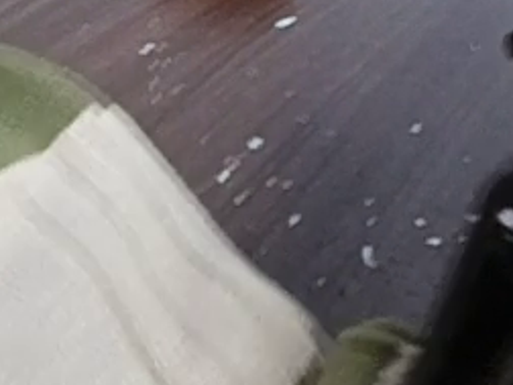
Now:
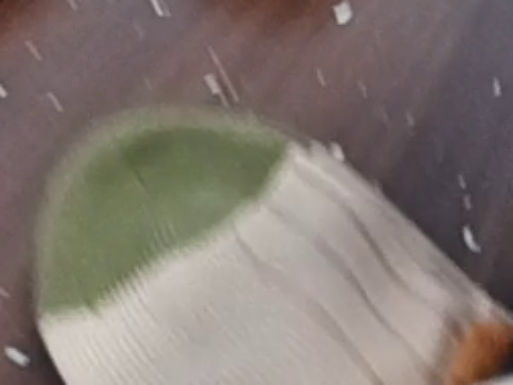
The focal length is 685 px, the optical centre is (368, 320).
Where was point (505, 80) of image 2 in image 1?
[425, 123]
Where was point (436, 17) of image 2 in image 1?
[372, 49]
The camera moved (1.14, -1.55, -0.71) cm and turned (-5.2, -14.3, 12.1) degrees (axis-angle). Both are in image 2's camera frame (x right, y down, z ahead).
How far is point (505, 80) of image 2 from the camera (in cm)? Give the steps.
Same point in image 1: (425, 123)
Lens distortion: too large to triangulate
Depth by eye ≈ 22.0 cm
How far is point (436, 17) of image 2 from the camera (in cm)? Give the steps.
Same point in image 1: (372, 49)
Lens distortion: too large to triangulate
Depth by eye ≈ 23.8 cm
